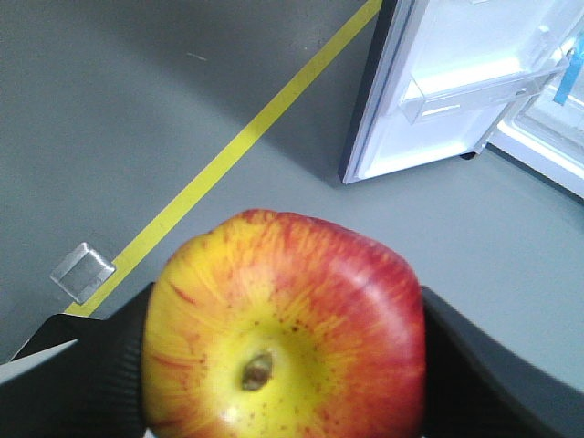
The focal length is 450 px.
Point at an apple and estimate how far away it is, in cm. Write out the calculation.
Position in the image: (285, 328)
Edge pixels: (145, 323), (423, 323)
Size in the image = 423 - 145 = 278 px
Physical size ≈ 6.1 cm
Distance = focal length * physical size / size in the image = 450 * 6.1 / 278 = 9.9 cm
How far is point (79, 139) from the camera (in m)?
1.275
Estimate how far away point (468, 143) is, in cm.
116.5
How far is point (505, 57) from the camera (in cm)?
84.1
